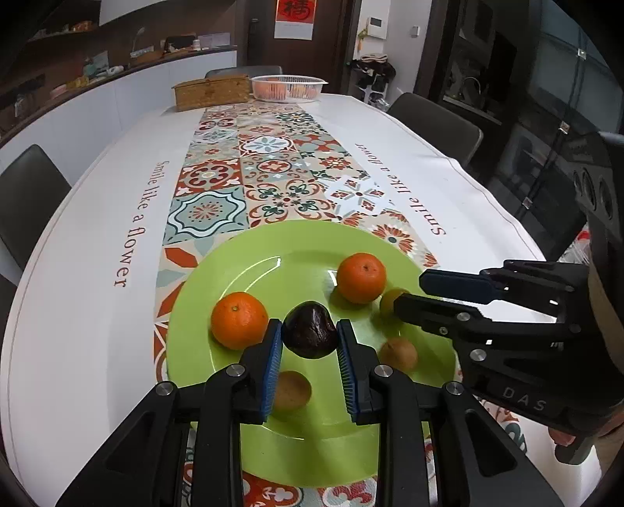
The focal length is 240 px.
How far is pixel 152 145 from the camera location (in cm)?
40.1

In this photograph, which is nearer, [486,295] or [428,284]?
[486,295]

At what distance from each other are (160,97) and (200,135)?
1334 millimetres

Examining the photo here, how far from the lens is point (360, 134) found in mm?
478

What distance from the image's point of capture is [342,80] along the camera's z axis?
5.409ft

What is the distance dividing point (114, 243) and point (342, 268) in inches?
10.36

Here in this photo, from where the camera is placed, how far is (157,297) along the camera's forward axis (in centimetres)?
18.3

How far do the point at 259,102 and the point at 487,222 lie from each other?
28.43 inches

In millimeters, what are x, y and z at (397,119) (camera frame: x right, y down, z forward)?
(285, -472, 635)

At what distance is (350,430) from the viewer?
0.126 metres

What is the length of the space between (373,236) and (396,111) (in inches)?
26.44

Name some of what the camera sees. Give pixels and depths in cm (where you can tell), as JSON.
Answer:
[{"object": "dark purple fruit", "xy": [310, 337], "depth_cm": 10.5}, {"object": "white tablecloth", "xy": [98, 312]}, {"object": "wicker box", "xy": [211, 91], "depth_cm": 57.2}, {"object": "green plate", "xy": [250, 273], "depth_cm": 19.7}]

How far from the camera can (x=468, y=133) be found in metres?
0.435

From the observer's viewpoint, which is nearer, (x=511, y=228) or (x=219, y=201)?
(x=219, y=201)

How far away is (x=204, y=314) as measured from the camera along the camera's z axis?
0.534ft

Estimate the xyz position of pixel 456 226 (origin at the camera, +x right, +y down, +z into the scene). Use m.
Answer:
(0.210, -0.056, 0.294)

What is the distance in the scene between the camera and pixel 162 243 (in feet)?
0.735

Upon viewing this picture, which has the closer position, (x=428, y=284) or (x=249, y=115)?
(x=428, y=284)
